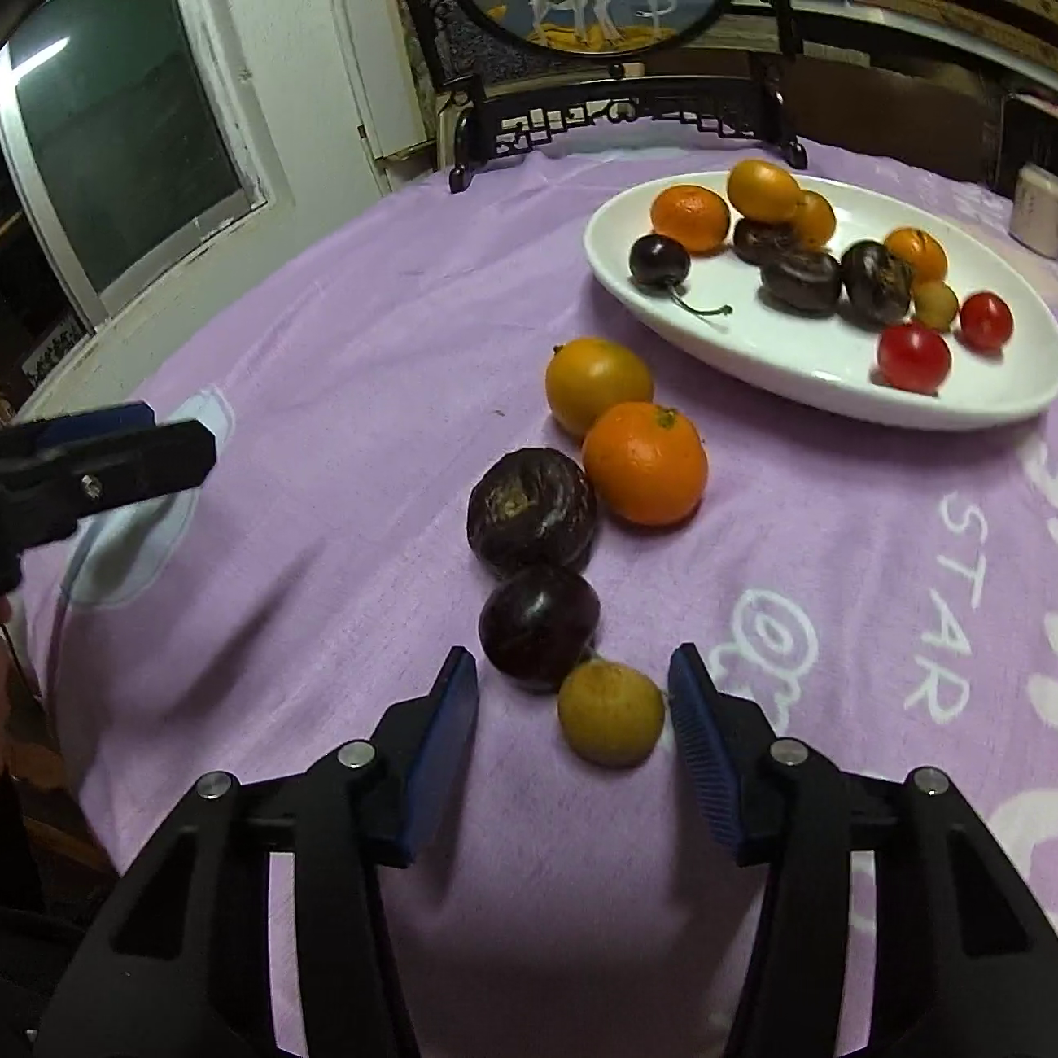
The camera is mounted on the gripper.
the yellow round fruit near [609, 706] width, estimated:
0.024 metres
